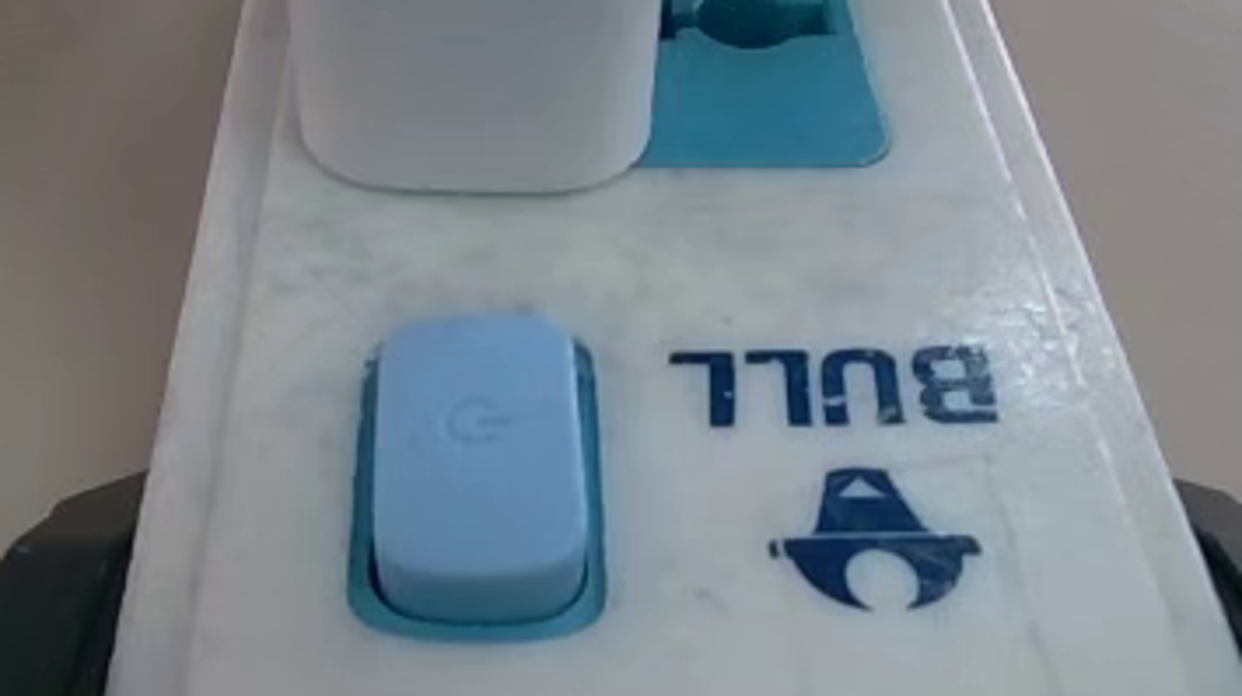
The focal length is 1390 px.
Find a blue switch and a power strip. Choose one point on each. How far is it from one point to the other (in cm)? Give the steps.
Blue switch: pixel (481, 480), depth ≈ 7.3 cm
Power strip: pixel (767, 606), depth ≈ 7.1 cm
Gap in the image plane ≈ 1.6 cm
Depth gap = 7.3 − 7.1 = 0.2 cm
Straight-line distance = √(gap in the image plane² + depth gap²) = √(1.6² + 0.2²) = 1.6 cm
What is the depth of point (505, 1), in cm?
8.3
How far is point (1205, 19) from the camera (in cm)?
15.5
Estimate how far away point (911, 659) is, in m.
0.07
